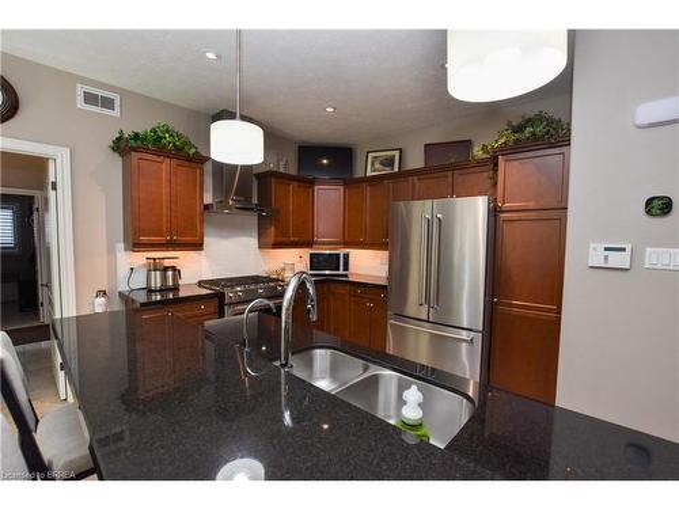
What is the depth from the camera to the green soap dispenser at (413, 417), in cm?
83.1
